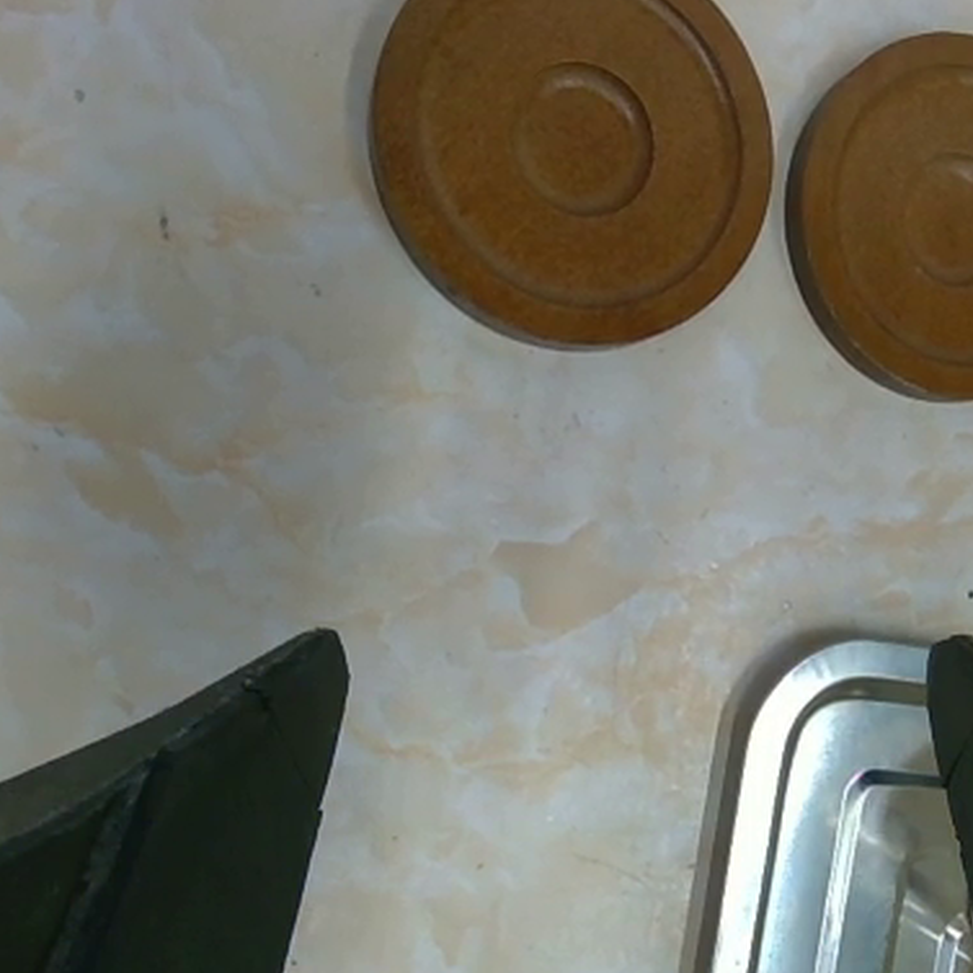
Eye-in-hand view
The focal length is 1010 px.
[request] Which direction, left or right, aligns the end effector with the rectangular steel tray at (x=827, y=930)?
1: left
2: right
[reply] 2
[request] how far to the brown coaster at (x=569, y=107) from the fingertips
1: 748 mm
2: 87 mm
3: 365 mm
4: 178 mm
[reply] 4
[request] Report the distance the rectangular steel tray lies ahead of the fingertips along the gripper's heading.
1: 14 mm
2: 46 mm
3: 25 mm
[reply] 3
